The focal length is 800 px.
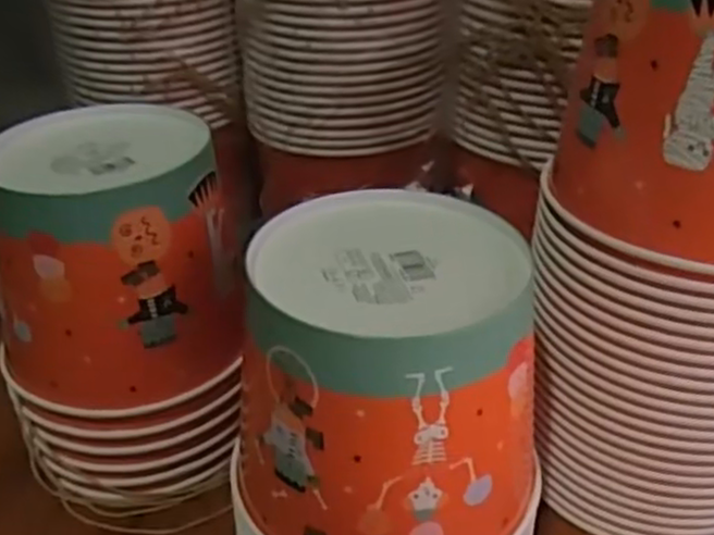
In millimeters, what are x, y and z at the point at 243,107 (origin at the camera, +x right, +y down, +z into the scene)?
(-92, -130, 645)

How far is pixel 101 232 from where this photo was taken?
40.8 cm

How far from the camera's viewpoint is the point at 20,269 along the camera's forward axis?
1.405 feet

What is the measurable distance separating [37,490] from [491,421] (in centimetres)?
30.4

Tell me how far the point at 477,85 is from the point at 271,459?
0.332m

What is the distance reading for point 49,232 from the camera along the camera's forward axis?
40.6 centimetres

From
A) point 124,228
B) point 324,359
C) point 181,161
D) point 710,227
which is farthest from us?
point 181,161

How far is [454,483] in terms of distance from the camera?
0.354 m

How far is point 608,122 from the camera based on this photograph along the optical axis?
376 mm

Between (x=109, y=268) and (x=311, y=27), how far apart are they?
23.6 centimetres

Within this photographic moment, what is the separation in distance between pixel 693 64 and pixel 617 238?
87 millimetres

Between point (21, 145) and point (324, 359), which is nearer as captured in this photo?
point (324, 359)

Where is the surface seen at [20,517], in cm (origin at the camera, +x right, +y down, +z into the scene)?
(-20.5, 15.2, 47.8)

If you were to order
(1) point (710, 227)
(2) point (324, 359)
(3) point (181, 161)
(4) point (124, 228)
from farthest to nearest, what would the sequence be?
(3) point (181, 161) > (4) point (124, 228) > (1) point (710, 227) > (2) point (324, 359)

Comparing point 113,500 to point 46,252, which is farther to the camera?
point 113,500

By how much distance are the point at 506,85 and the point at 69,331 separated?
0.334 meters

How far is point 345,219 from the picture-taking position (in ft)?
1.329

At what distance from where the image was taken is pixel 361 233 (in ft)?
1.312

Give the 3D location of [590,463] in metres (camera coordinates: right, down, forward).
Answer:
(0.131, 0.111, 0.456)

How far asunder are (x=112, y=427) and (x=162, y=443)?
0.103 feet

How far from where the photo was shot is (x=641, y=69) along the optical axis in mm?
356

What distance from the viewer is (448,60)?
595mm

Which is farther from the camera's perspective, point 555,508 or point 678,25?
point 555,508
